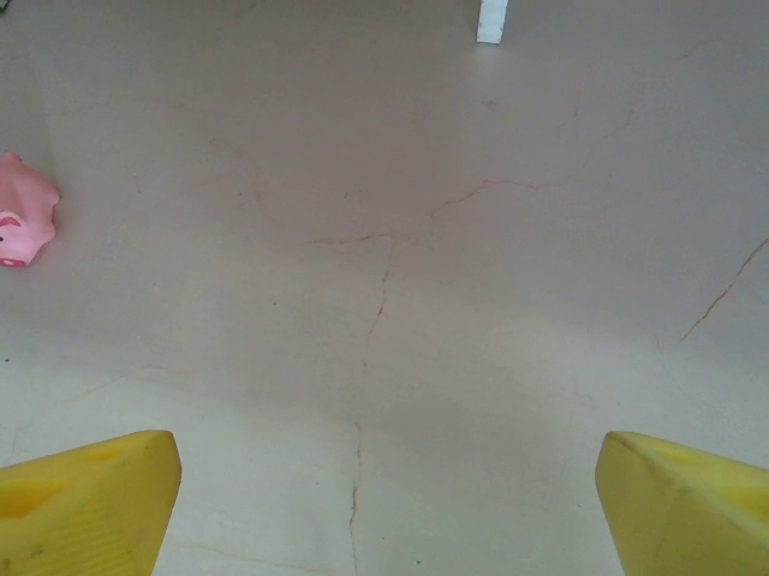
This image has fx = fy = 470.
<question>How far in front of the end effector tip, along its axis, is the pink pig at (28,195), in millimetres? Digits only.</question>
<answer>136</answer>
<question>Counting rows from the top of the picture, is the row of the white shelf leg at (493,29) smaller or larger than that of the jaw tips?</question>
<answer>smaller</answer>
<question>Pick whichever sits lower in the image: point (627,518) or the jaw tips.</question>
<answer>point (627,518)</answer>
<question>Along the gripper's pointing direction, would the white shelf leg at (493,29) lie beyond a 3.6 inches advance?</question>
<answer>yes</answer>
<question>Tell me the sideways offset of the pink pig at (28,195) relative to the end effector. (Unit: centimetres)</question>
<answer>16.2 left</answer>
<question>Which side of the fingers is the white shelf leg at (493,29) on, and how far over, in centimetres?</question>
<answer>5.0 right</answer>
